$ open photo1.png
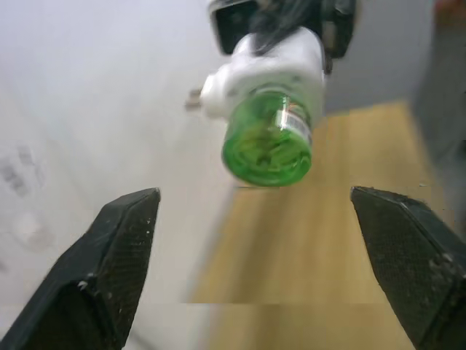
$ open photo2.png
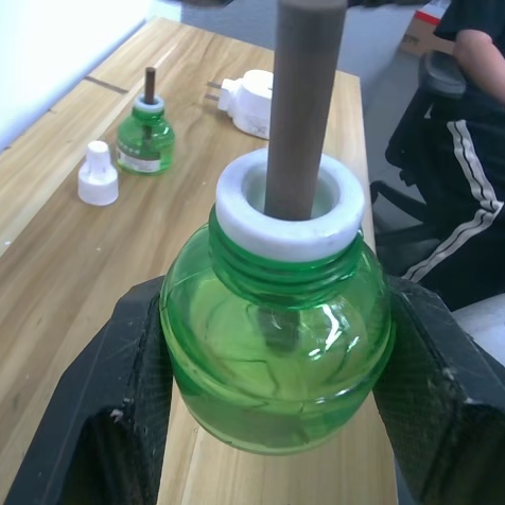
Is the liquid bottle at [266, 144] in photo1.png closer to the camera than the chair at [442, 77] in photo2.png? Yes.
